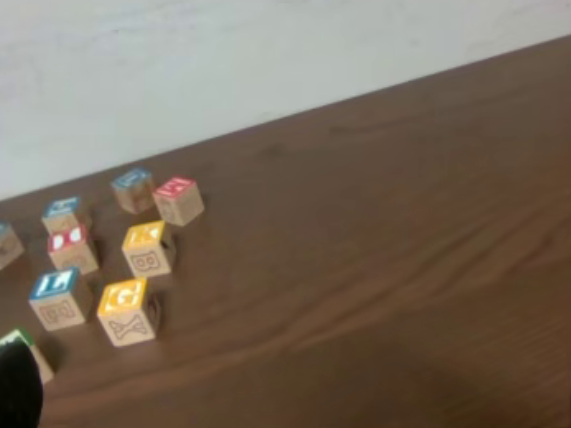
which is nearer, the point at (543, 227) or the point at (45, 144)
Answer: the point at (543, 227)
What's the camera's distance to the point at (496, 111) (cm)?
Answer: 53.1 centimeters
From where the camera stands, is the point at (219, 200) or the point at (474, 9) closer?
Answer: the point at (219, 200)
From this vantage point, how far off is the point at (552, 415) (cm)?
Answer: 25.7 centimeters
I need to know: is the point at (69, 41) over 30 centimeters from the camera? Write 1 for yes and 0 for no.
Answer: 1
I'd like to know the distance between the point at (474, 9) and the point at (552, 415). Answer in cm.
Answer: 50.0 centimeters
